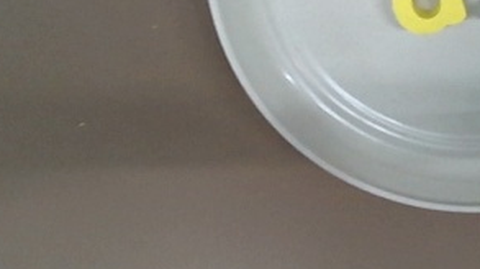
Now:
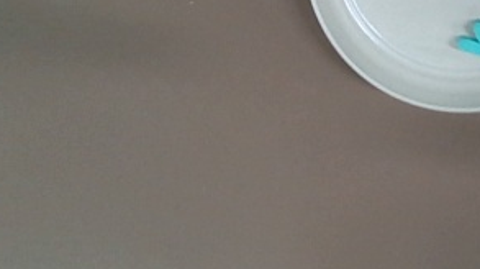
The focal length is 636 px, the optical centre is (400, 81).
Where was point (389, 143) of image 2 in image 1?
[429, 249]
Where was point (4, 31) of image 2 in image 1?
out of view
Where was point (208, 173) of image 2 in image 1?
out of view
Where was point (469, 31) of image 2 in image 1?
out of view
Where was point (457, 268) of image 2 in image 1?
out of view
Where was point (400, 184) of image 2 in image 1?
out of view
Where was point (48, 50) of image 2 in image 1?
out of view
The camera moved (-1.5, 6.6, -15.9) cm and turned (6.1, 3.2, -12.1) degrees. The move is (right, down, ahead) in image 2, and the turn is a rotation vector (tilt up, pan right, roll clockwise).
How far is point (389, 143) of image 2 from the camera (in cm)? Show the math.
In image 1: (429, 249)
Lens distortion: small
With the camera's turn undone = (429, 249) rotated by (-6.1, -3.2, 12.1) degrees = (350, 322)
Parallax in y = 322 − 143 = 179 px
Pixels from centre = 322 − 81 = 241 px
Depth = (focal length × move down − pixels from centre × move ahead) ÷ parallax = (636 × 6.6 − 241 × (-15.9)) ÷ 179 = (4197.6 − (-3831.9)) ÷ 179 = 8029.5 ÷ 179 = 44.9 cm
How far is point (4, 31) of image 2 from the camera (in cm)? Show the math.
In image 1: out of view, so can't triangulate
Depth by eye ≈ 41.9 cm
